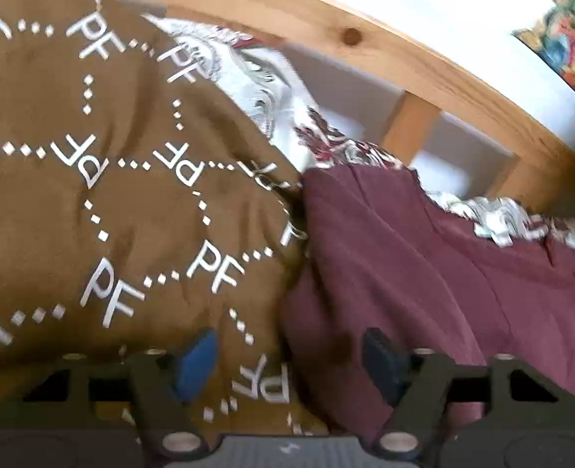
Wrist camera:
Along the viewing direction, how far away is point (523, 228) (centimetres)? No need to be exact. Tell me briefly.
Answer: I'd estimate 41 cm.
Tell me: point (259, 362) or point (99, 346), which is nearer the camera? Tell me briefly.
Answer: Point (99, 346), it seems.
What's the z-distance of point (208, 63) from the camera (centimetres)? No need to be exact. Tell me briefly.
Answer: Roughly 28 cm from the viewpoint.
What is the distance between point (208, 63) and point (259, 362), measured point to point (centimetres)? No need to be exact. Tell me briefly.
Answer: The distance is about 23 cm.
From the camera's point of view, is point (246, 18) more than 20 cm away? True or false?
Answer: true
